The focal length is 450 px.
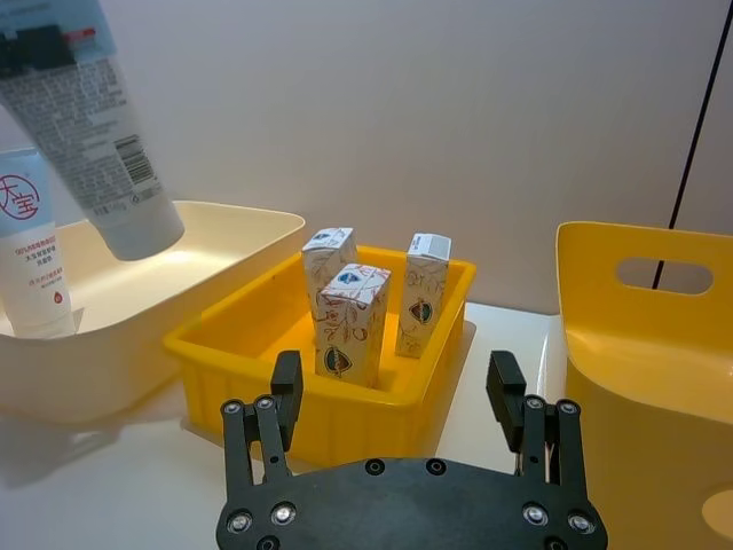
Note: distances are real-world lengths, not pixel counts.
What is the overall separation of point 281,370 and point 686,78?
1.437 feet

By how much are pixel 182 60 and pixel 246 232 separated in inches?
8.93

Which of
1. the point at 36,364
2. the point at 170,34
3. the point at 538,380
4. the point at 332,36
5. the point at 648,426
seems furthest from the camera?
the point at 170,34

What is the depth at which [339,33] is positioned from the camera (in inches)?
18.89

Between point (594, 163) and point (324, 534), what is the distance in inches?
17.38

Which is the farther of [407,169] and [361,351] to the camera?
[407,169]

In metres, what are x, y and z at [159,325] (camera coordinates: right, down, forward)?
(-0.157, 0.038, 0.337)

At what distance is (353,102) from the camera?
1.645ft

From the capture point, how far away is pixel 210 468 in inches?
11.43

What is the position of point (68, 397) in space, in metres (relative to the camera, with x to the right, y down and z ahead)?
(-0.206, 0.084, 0.306)

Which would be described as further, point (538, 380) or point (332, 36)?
point (332, 36)

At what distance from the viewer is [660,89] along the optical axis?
0.400m

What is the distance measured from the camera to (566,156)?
445 mm

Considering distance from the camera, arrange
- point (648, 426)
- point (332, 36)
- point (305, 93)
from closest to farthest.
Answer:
point (648, 426), point (332, 36), point (305, 93)

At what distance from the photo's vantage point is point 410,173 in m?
0.507

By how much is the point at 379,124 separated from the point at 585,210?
0.775 feet

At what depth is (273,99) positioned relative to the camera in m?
0.534

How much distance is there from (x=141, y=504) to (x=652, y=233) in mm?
458

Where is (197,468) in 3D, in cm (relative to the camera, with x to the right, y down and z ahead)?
(-11.1, 12.5, 29.0)

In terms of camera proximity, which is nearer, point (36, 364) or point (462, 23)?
point (36, 364)

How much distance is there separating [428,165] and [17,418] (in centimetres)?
43.0

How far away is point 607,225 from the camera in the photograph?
42.1 cm

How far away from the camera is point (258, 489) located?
115mm
